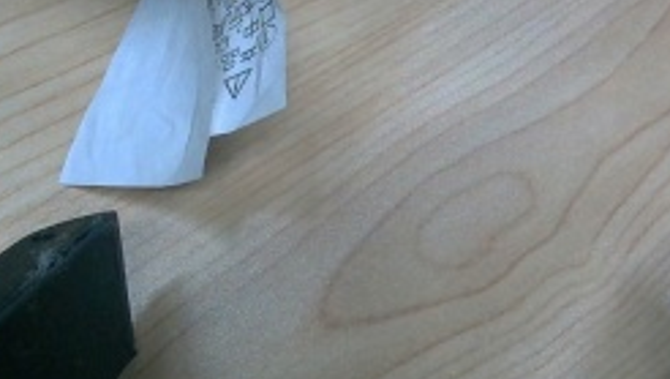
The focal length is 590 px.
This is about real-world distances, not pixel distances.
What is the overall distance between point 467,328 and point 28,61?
0.334ft

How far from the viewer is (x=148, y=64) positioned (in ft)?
0.397

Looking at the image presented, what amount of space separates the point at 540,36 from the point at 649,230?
4.6 cm

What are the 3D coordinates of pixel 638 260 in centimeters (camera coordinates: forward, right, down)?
(10.0, 5.3, 1.2)

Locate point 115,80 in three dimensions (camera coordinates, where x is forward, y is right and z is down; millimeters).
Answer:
(121, -43, -22)

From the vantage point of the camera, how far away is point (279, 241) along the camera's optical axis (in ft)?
0.343

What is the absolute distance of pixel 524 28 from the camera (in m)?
0.124

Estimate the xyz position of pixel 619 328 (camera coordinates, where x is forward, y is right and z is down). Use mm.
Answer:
(95, 47, 23)

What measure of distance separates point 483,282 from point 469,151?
0.084ft

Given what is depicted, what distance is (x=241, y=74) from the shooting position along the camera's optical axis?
98mm

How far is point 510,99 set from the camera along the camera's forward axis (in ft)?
0.380

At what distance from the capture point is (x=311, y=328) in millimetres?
97

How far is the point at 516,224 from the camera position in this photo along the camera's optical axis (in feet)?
0.341

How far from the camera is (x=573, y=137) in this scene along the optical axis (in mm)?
112

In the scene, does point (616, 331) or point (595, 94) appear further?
point (595, 94)

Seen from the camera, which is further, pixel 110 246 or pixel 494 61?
pixel 494 61

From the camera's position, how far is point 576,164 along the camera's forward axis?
10.9 centimetres

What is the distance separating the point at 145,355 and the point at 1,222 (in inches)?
1.49

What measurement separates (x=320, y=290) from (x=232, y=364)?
0.061 ft

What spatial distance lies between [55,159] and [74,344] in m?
0.050

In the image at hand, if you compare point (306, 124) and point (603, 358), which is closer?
point (603, 358)
